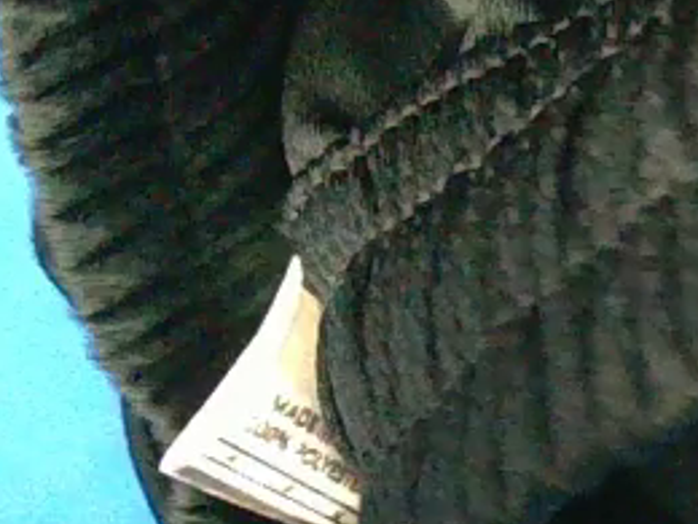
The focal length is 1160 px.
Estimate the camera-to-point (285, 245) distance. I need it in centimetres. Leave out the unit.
12.9
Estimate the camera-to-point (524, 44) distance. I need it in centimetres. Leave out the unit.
10.3
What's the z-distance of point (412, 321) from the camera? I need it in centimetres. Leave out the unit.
10.6
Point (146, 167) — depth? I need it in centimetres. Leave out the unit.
12.4
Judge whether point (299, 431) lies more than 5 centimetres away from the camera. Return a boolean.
True
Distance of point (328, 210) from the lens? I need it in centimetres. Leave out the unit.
12.0
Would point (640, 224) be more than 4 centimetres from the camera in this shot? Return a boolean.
True
